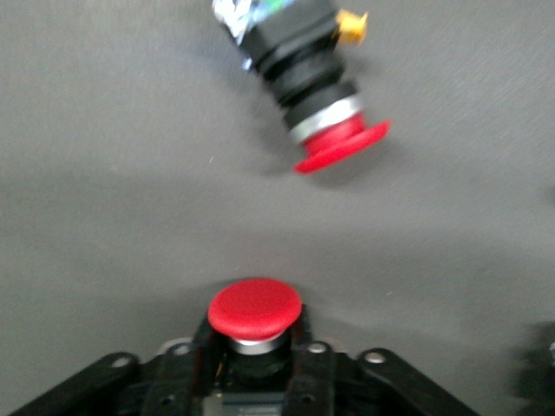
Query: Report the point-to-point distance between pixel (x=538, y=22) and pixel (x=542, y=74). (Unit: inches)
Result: roughly 0.8 inches
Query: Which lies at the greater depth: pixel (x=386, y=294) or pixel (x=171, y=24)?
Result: pixel (x=386, y=294)
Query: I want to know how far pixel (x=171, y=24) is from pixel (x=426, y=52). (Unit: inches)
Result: roughly 4.2 inches
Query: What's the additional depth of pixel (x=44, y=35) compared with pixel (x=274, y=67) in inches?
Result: roughly 1.1 inches
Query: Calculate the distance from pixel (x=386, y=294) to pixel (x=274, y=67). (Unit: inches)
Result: roughly 4.5 inches
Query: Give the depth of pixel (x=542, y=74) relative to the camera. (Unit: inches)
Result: roughly 5.4 inches
